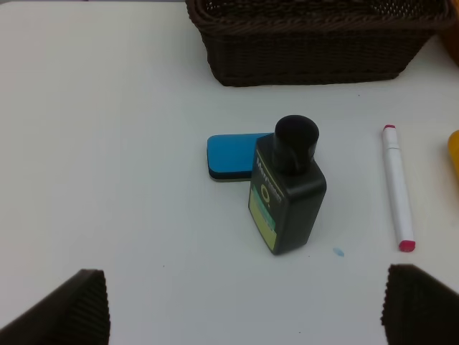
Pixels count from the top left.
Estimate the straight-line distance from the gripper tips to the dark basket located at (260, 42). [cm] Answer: About 37.4 cm
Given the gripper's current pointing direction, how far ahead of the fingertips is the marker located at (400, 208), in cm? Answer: About 27.3 cm
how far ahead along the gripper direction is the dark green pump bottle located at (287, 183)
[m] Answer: About 0.193 m
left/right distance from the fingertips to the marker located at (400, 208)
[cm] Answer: Right: 15.9 cm
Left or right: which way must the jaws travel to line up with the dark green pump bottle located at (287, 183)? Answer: Right
